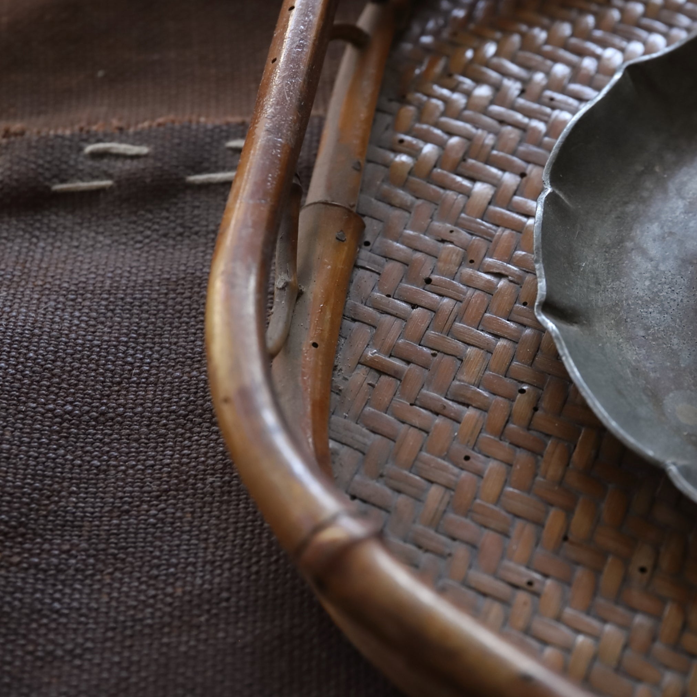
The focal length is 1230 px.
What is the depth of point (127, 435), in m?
0.18
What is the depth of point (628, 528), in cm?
16.1
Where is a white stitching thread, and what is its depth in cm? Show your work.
Pixel: (117, 149)
Edge pixels: (85, 148), (149, 151)
Size in pixels = √((149 − 85)² + (151 − 148)²) = 64 px
Actual size ≈ 1.1 cm
Distance = focal length × actual size / size in pixels = 1230 × 1.1 / 64 = 21.1 cm
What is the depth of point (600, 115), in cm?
17.7
